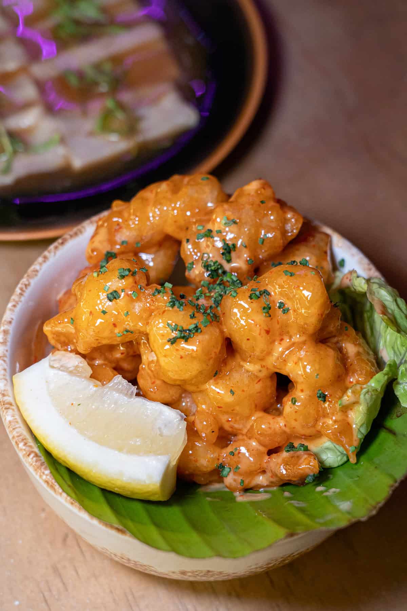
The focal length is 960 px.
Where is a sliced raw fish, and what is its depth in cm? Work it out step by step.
Position in the image: (96, 51)
Opposite edges: (32, 73), (159, 28)
Span in pixels = √((159 − 32)² + (73 − 28)²) = 135 px
True span ≈ 7.1 cm
Depth = focal length × true span / span in pixels = 960 × 7.1 / 135 = 50.5 cm
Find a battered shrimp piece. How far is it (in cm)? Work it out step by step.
Position in the image: (154, 216)
Opposite edges: (87, 248), (219, 184)
Span in pixels = √((219 − 87)² + (248 − 184)²) = 147 px
True span ≈ 5.2 cm
Depth = focal length × true span / span in pixels = 960 × 5.2 / 147 = 34.0 cm
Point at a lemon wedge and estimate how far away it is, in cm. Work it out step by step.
Position in the image: (102, 426)
Opposite edges: (19, 372), (175, 475)
Span in pixels = √((175 − 19)² + (475 − 372)²) = 187 px
True span ≈ 5.9 cm
Depth = focal length × true span / span in pixels = 960 × 5.9 / 187 = 30.3 cm
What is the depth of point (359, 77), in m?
0.52
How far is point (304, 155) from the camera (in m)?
0.49
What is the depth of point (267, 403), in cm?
31.3
